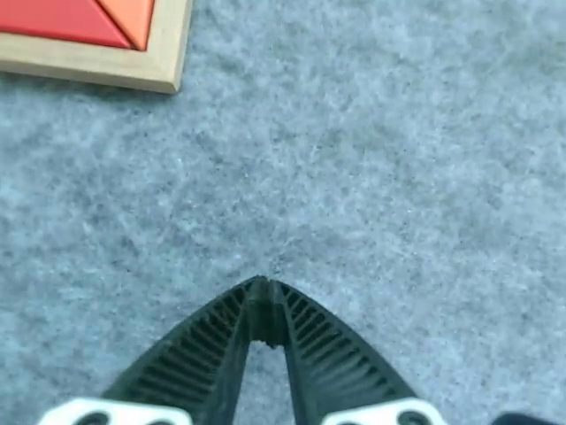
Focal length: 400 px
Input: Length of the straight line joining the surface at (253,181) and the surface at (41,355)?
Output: 8.5 centimeters.
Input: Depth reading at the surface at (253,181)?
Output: 13.6 centimeters.
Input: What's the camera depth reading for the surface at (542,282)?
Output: 14.2 centimeters.
